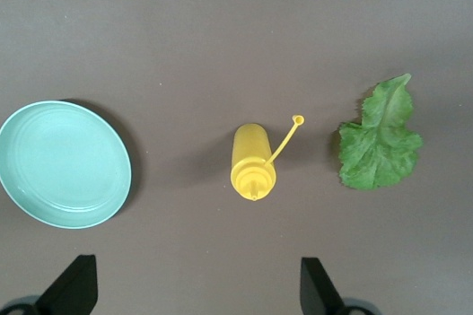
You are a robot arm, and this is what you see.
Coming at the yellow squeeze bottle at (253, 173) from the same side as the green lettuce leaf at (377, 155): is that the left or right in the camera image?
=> right
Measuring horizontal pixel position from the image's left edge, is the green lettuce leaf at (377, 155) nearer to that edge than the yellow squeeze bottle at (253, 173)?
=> no
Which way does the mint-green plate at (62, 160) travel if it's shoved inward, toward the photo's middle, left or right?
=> right
